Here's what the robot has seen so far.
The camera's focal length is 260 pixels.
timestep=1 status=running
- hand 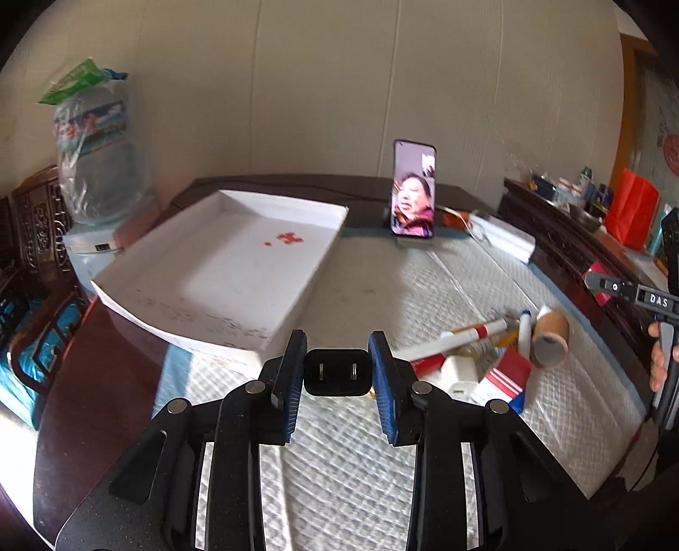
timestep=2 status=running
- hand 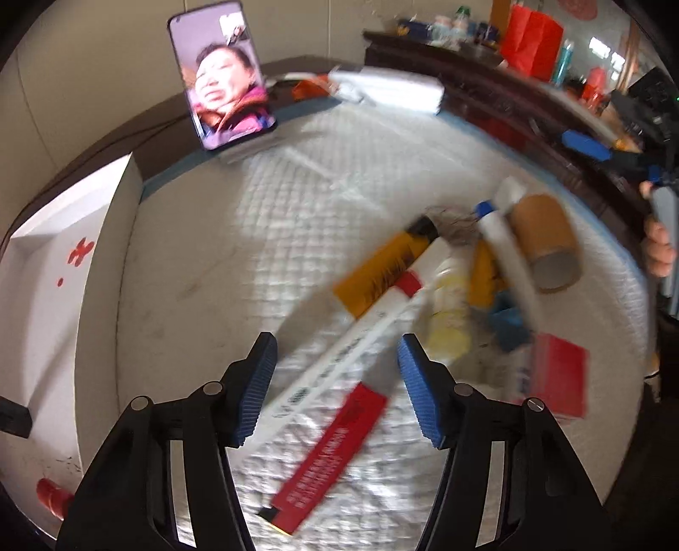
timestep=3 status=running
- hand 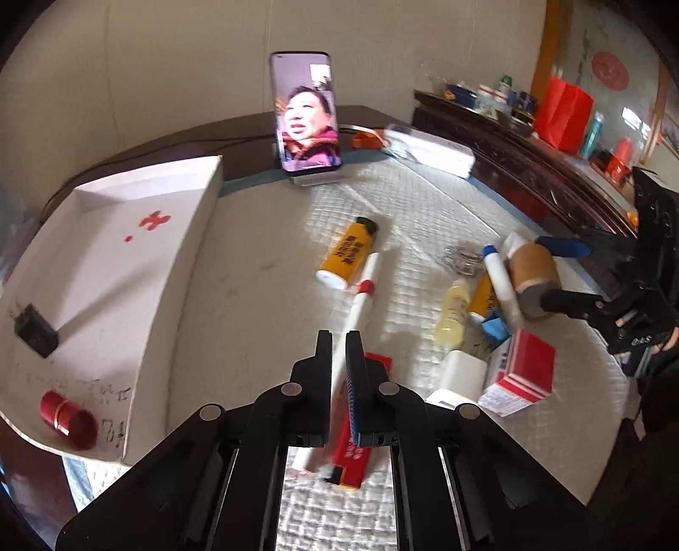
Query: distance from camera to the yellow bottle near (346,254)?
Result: 199 millimeters
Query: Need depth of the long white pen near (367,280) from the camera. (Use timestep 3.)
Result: 188 millimeters
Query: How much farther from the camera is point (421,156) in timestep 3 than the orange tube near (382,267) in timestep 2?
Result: 228 millimeters
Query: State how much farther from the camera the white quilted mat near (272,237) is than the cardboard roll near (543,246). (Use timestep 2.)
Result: 46 millimeters
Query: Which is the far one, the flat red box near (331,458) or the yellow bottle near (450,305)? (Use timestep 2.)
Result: the yellow bottle
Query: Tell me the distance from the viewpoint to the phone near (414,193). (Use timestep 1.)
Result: 387 millimeters
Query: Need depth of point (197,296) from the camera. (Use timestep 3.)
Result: 174 millimeters
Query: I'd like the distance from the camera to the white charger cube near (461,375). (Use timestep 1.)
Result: 186 millimeters
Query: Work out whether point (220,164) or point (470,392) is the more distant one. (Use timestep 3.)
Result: point (220,164)
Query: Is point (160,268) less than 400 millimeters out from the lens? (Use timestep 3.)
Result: yes
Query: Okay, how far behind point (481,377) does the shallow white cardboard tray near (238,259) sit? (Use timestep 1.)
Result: 125 millimeters
